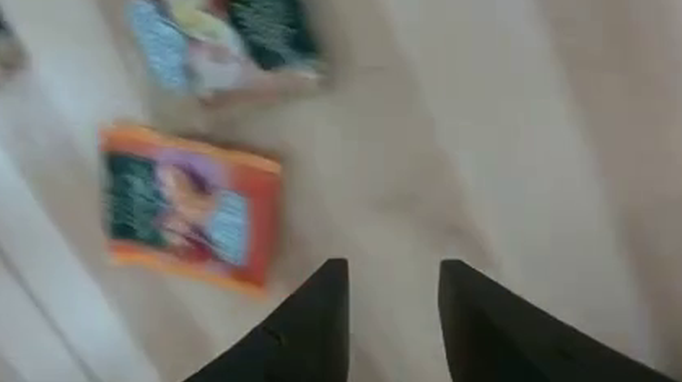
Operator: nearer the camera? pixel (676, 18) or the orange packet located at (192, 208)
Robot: Pixel (676, 18)
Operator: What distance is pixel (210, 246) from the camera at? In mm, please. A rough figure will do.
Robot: About 227 mm
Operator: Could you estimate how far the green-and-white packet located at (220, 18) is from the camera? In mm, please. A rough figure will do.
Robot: About 184 mm
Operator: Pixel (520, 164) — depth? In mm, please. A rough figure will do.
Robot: About 185 mm
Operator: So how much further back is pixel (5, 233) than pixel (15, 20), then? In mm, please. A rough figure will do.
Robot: About 46 mm
